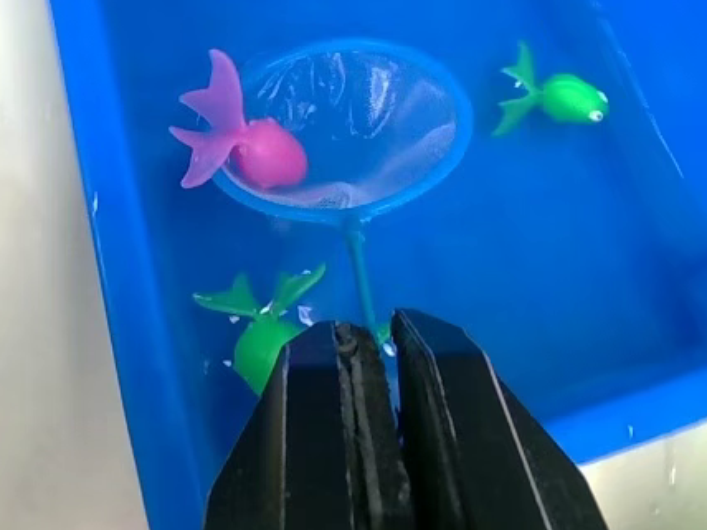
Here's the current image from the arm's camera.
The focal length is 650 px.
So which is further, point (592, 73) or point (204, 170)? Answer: point (592, 73)
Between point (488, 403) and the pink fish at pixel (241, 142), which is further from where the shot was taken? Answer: pink fish at pixel (241, 142)
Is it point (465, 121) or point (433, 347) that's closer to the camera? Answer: point (433, 347)
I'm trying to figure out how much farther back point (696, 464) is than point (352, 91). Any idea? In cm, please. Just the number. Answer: 3.3
